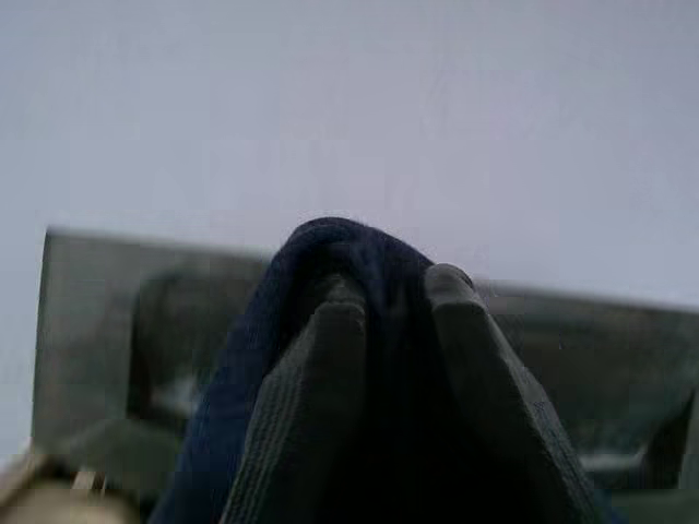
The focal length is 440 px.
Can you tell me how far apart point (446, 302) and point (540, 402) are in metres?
0.02

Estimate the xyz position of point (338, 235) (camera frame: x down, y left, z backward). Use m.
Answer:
(-0.004, 0.002, -0.096)

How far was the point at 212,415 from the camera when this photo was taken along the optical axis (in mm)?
78

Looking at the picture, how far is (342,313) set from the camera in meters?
0.07

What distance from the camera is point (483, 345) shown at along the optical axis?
0.07m

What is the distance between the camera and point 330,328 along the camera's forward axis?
69mm

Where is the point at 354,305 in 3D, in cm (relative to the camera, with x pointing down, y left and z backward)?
(0.9, -0.1, -7.5)

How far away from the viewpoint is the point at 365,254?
9.0 cm

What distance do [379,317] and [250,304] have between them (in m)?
0.03

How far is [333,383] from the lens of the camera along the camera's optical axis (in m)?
0.06

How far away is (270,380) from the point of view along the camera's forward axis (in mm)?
67

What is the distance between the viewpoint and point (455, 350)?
0.214 ft

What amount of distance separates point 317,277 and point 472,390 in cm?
4.4

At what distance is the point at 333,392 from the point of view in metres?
0.06

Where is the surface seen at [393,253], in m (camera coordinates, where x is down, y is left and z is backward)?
(0.000, -0.010, -0.091)
